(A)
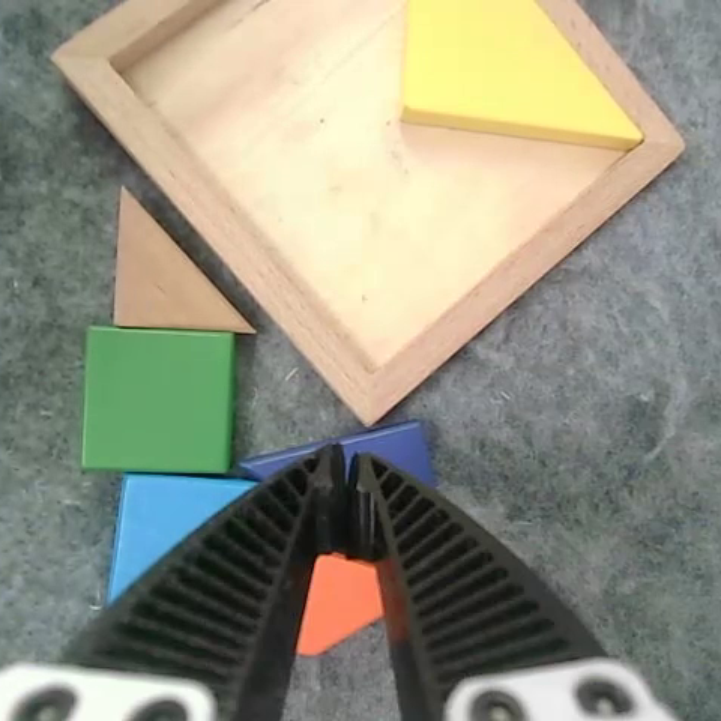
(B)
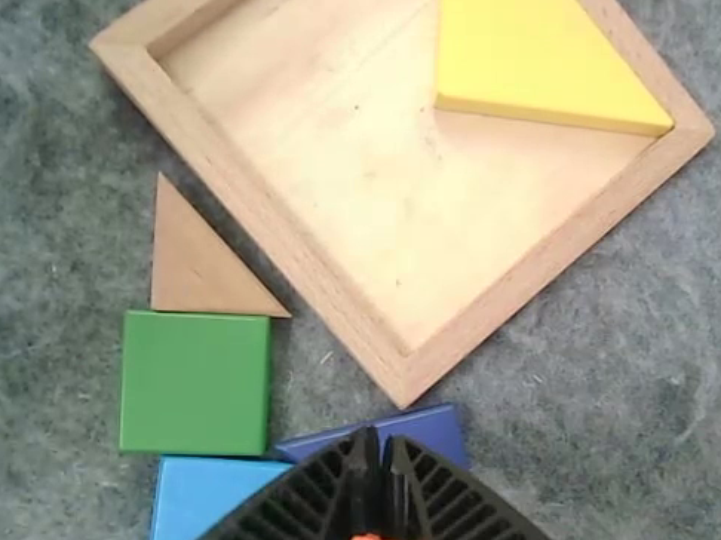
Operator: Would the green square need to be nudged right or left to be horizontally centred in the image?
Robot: right
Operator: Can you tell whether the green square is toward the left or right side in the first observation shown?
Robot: left
